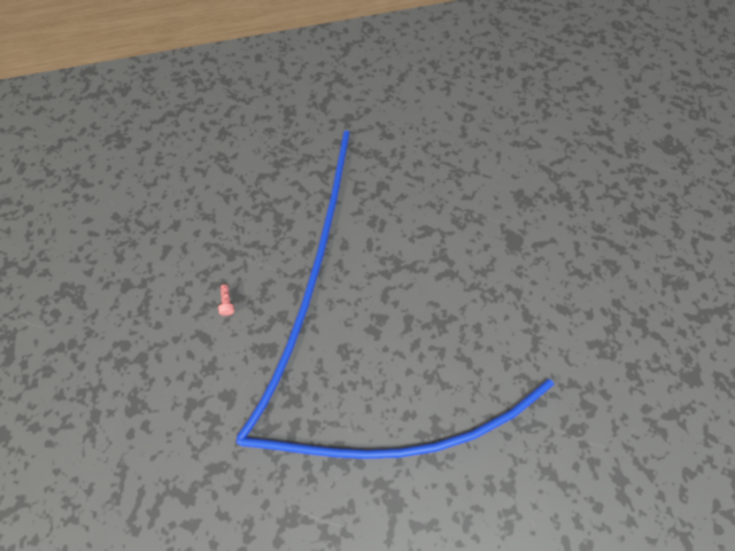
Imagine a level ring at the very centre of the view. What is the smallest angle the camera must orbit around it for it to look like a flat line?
About 64 deg.

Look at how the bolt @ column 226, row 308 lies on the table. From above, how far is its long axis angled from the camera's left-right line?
About 78 deg.

